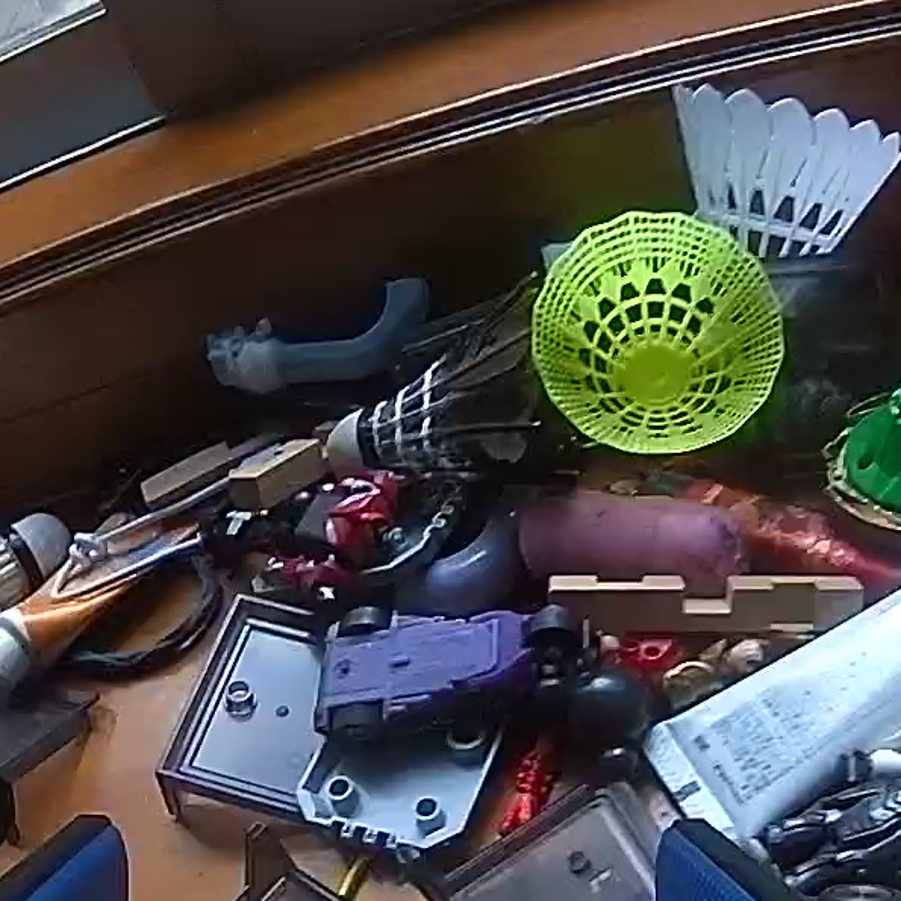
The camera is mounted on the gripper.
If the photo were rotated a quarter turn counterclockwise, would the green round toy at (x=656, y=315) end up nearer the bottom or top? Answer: Top.
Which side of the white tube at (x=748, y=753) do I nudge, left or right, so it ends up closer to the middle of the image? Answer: Right.
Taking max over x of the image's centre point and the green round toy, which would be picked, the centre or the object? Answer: The object.
